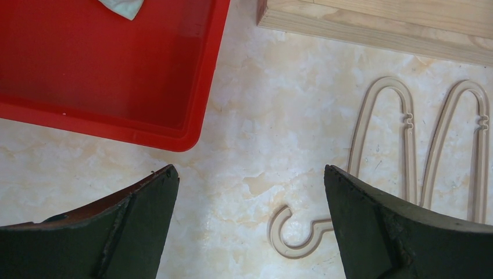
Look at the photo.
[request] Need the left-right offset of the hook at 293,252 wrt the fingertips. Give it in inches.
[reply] 2.3 to the right
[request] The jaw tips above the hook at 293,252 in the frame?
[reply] yes
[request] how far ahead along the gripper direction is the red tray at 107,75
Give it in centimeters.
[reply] 16.7
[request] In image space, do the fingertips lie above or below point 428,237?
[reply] above
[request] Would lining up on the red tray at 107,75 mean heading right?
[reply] no
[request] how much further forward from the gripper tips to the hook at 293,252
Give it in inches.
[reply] 0.9
